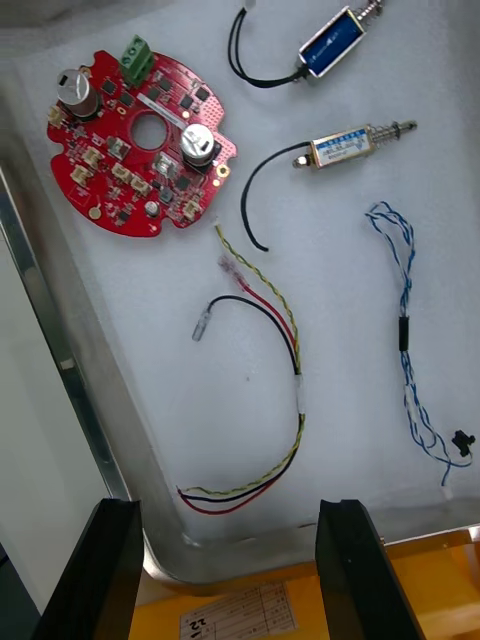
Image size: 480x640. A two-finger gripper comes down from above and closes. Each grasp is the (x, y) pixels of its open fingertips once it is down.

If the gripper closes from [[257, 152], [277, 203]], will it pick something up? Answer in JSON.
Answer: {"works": false, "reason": "misses"}

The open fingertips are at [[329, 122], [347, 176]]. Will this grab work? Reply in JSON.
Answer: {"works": true}

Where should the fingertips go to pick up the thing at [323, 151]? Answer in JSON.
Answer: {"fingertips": [[341, 108], [359, 181]]}

